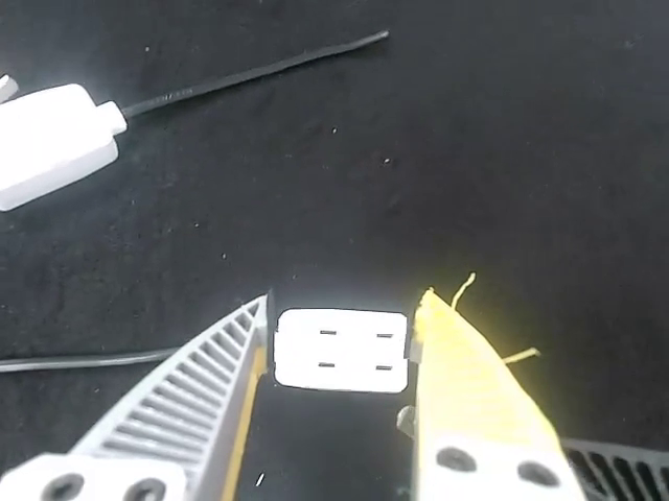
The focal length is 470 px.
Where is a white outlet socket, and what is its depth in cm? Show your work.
Location: (340, 352)
Opposite edges: (339, 390), (342, 309)
Size in the image = sqrt((342 - 339)^2 + (390 - 309)^2) = 81 px
Physical size: about 3.0 cm
Depth = focal length * physical size / size in the image = 470 * 3.0 / 81 = 17.4 cm
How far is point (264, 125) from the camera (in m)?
0.221
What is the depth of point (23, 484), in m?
0.065
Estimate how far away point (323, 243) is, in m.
0.211
